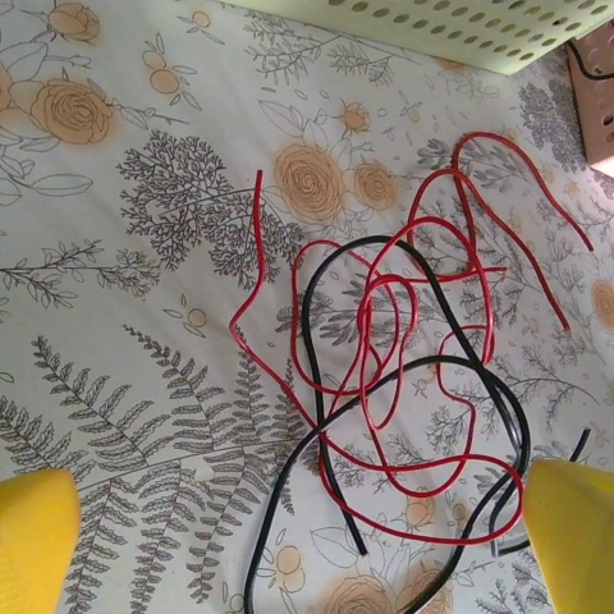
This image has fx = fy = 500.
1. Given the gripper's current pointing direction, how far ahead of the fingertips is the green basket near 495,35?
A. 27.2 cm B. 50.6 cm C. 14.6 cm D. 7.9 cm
A
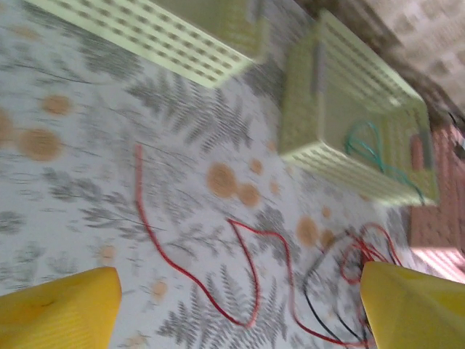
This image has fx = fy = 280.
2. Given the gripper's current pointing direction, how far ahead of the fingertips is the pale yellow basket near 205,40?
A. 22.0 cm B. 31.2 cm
A
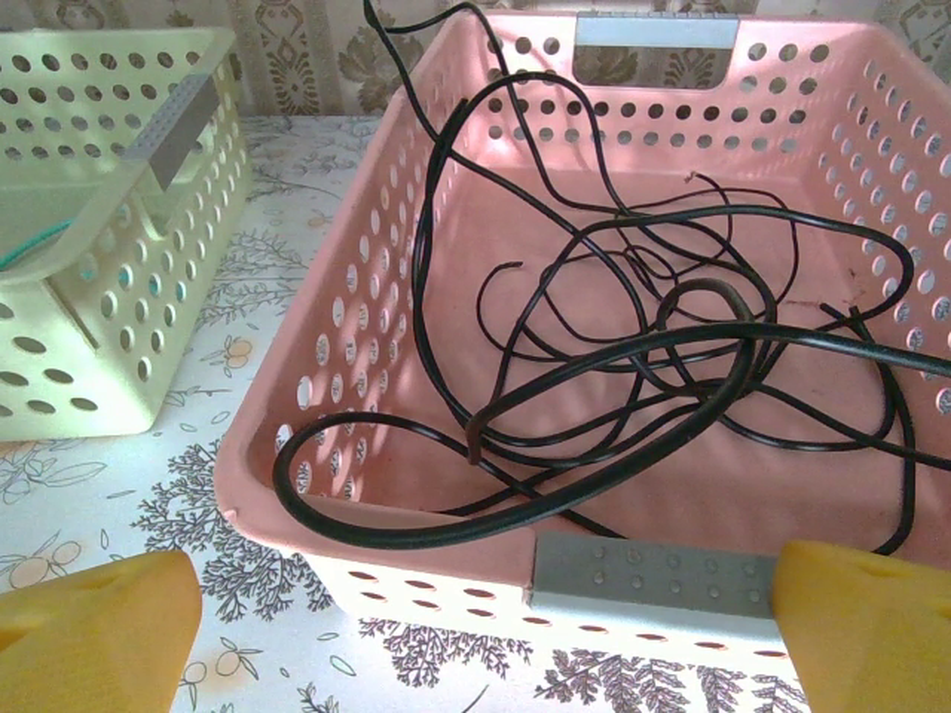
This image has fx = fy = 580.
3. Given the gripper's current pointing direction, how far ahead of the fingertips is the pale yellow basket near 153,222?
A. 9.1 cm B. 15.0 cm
B
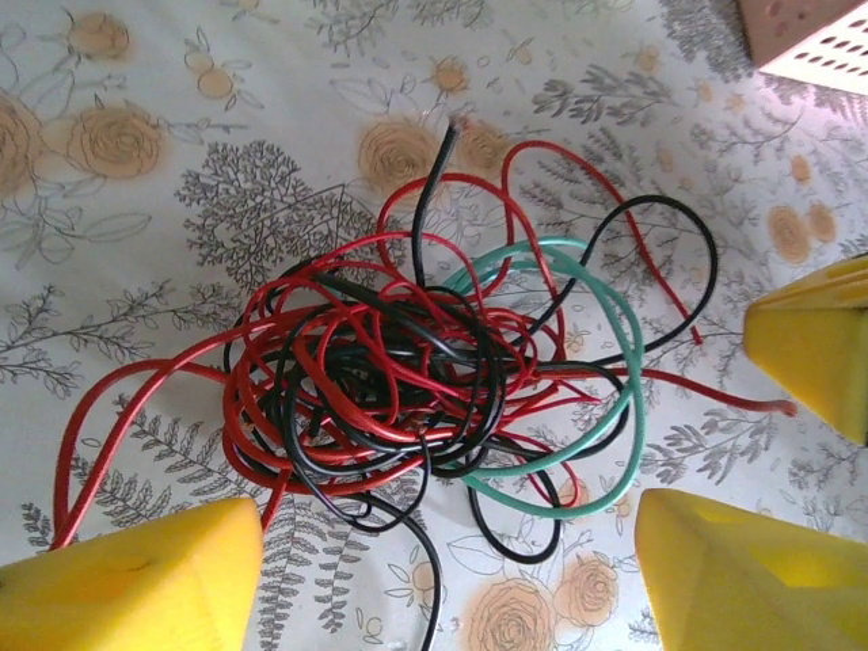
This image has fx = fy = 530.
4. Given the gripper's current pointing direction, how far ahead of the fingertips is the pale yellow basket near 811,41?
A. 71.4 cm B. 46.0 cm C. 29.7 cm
C
